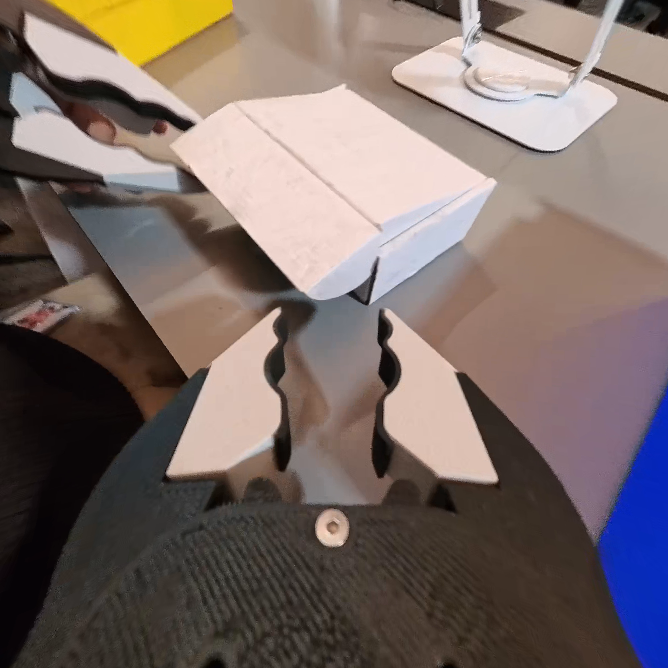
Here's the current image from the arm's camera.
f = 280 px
> Which one is closer to the lens, the mailer box at <325, 188> or point <242, 625>, in this image?
point <242, 625>
> Which one is closer to the lens, the yellow block at <151, 25> or the blue panel at <636, 506>, in this image?
the blue panel
> Which one is closer to the lens, point <138, 185> or point <656, 255>, in this image?
point <138, 185>
> Which one is closer to the lens, point <145, 277> or point <609, 358>, in this image?
point <609, 358>
> Which one is closer to the lens, point <158, 354> or point <456, 387>, in this image?
point <456, 387>
